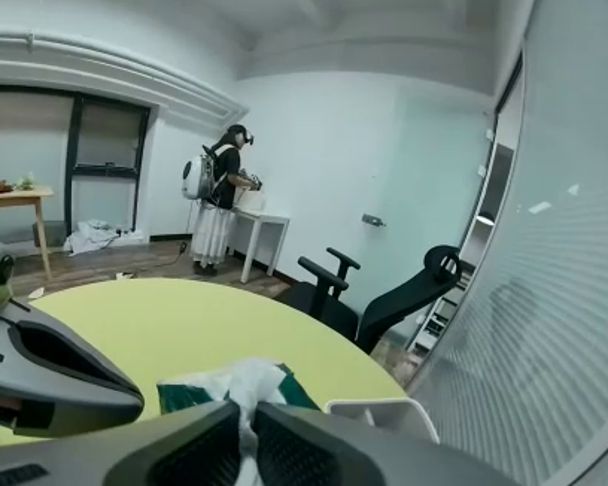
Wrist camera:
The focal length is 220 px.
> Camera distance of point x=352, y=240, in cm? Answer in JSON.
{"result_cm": 200.7}
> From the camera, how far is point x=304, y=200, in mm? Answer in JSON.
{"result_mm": 2220}
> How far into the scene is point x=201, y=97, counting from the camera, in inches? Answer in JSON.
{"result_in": 82.6}
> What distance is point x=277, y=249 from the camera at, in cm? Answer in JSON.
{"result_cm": 233.5}
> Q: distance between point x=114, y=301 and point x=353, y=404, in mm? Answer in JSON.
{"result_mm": 430}
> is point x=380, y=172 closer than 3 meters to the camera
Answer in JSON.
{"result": true}
